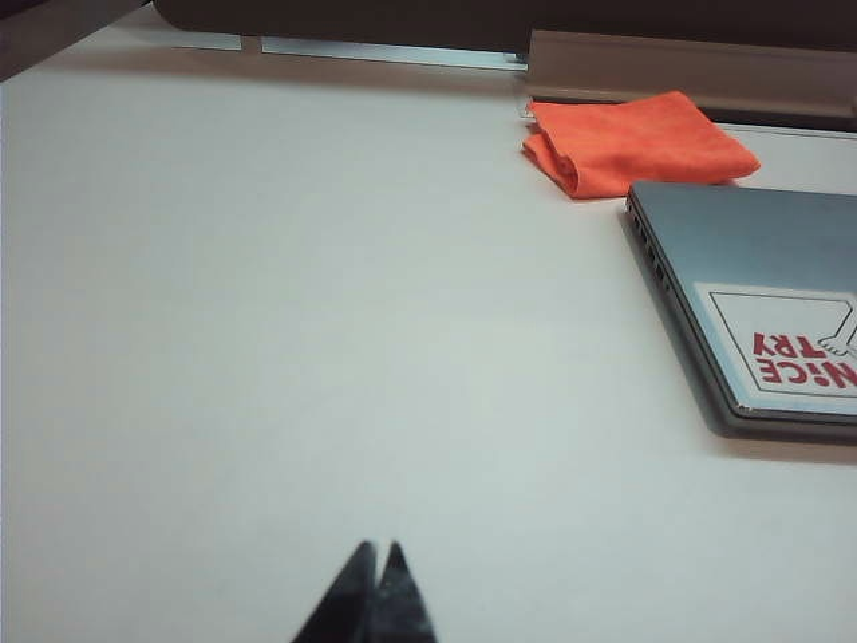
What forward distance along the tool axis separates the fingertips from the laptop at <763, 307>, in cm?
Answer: The along-axis distance from the fingertips to the laptop at <763, 307> works out to 22.9 centimeters.
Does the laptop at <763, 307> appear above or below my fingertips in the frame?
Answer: The laptop at <763, 307> appears above the fingertips in the frame.
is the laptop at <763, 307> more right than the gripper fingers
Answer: yes
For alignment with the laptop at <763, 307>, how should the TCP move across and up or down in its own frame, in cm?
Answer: To line the gripper up with the laptop at <763, 307> in its own frame, it should move 18.1 centimeters right and 7.3 centimeters down.
